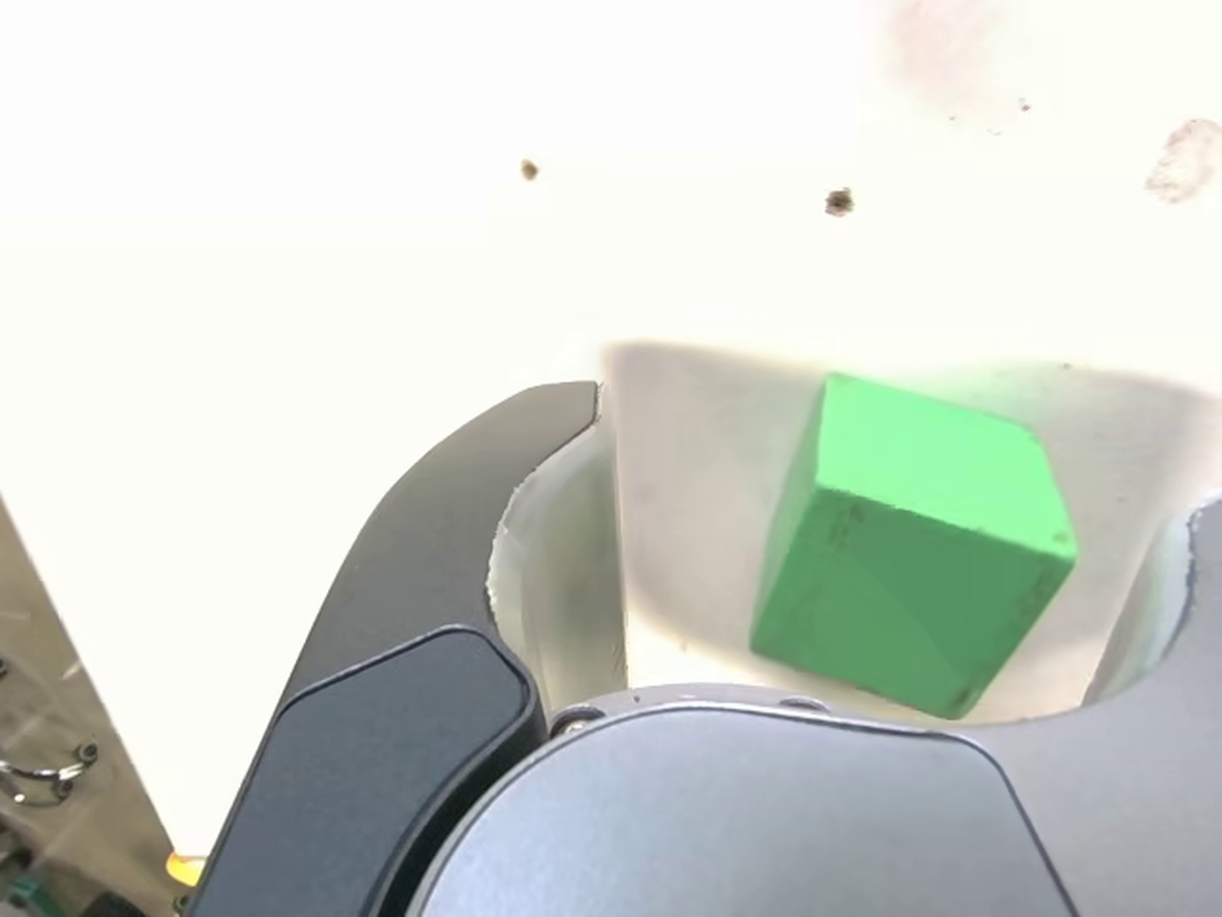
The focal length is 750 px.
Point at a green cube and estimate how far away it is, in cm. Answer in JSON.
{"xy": [923, 545], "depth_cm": 11.6}
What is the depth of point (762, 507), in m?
0.17
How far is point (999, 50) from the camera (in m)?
0.11
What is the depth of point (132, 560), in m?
0.26
